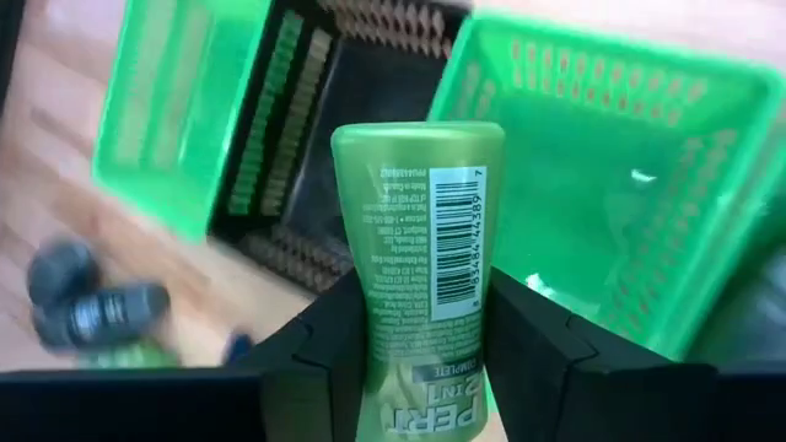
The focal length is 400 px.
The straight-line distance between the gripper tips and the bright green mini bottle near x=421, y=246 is 4cm.
